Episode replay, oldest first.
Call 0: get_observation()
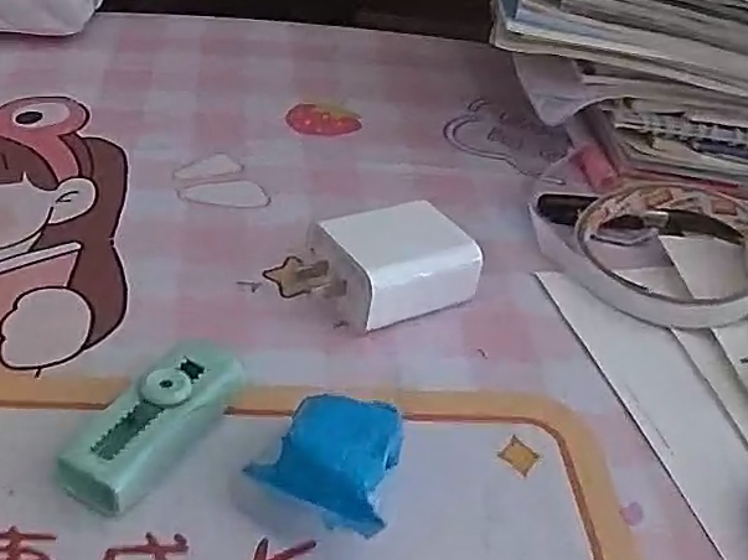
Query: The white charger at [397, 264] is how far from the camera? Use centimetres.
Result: ~32.7 cm
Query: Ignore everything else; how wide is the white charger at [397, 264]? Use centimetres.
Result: ~5.9 cm
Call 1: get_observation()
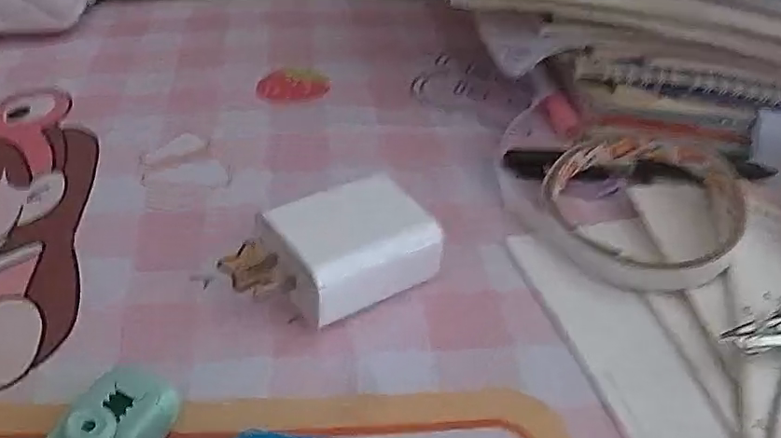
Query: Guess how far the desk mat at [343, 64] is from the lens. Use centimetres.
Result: ~38.1 cm
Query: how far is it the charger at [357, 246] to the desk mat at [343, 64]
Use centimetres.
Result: ~19.2 cm
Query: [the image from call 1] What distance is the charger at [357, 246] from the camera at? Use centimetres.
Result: ~23.0 cm
